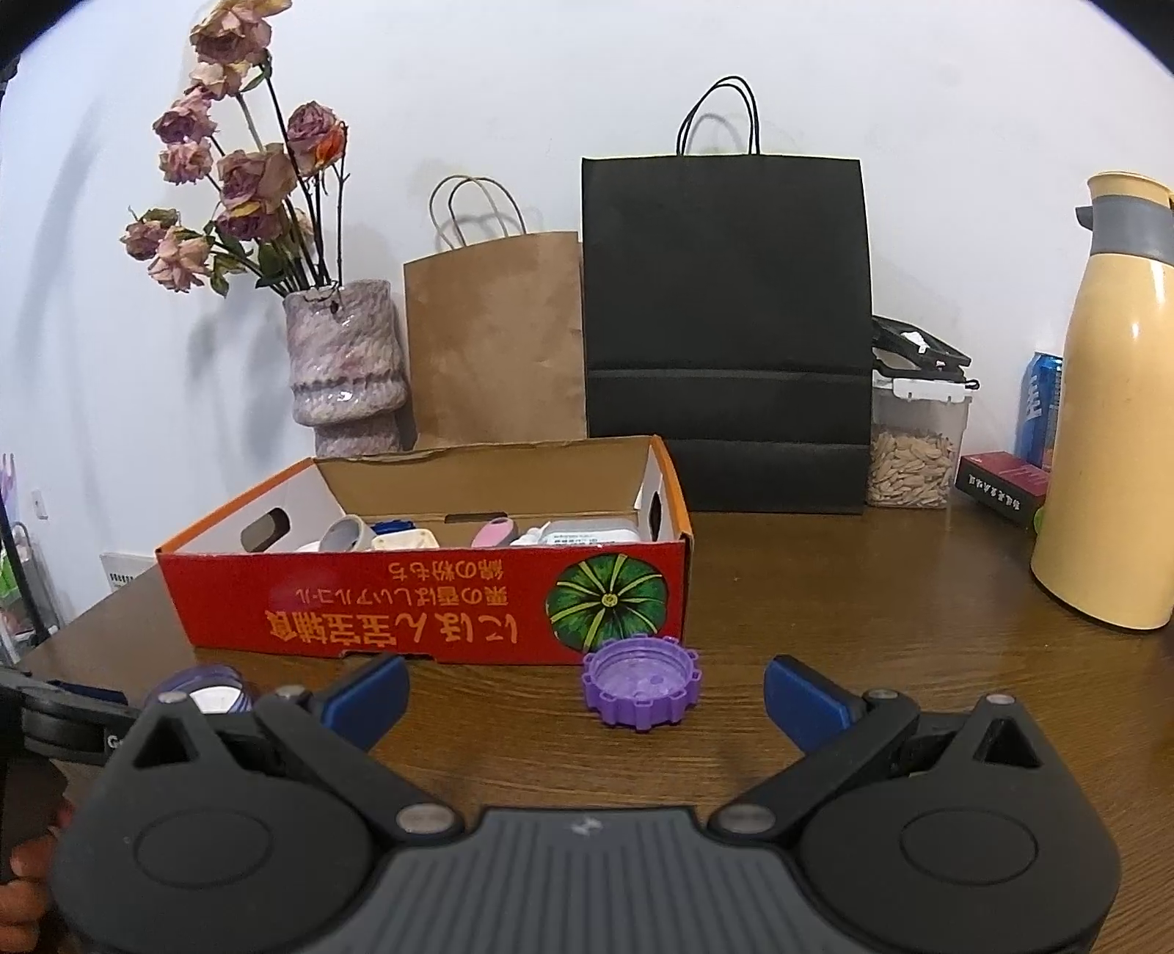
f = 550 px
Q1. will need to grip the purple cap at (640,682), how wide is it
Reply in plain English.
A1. About 2.1 inches across.

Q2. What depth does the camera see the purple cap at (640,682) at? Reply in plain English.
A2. It's roughly 9.4 inches from the lens.

